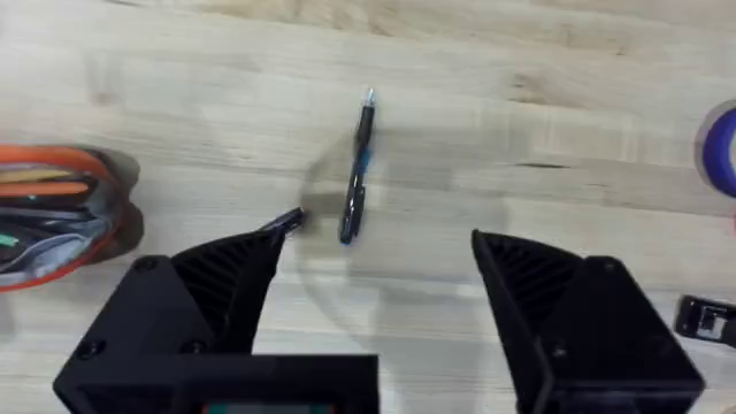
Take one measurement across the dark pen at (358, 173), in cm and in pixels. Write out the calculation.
True span ≈ 14.3 cm
Opposite edges: (347, 244), (372, 91)
Apparent span = sqrt((372 - 347)^2 + (244 - 91)^2) = 155 px
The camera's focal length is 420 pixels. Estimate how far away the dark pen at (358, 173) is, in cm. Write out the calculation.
Depth = focal length * true span / apparent span = 420 * 14.3 / 155 = 38.7 cm
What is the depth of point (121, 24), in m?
0.36
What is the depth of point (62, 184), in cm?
31.0
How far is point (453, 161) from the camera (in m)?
0.40
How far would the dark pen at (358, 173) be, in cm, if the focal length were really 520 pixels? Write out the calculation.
Depth = focal length * true span / apparent span = 520 * 14.3 / 155 = 48.0 cm
